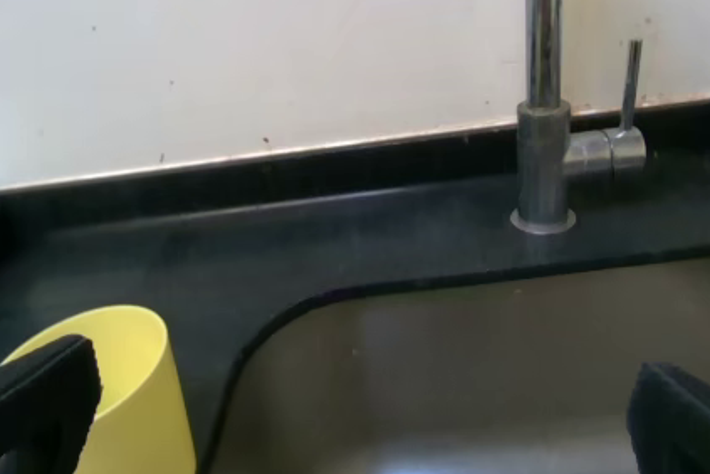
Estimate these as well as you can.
Prompt: Would the faucet need a longer hook than the yellow cup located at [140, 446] to pull it in to the camera?
Response: yes

Prompt: If this image were split down the middle into two tiles, which tile would lack the faucet, right or left?
Response: left

Prompt: Of two statements, 'the yellow cup is left of the centre' and 'the yellow cup is right of the centre', which is false, the second or the first?
Response: the second

Prompt: To tow the faucet toward the nearer side edge of the picture, do you pull it left?
Response: no

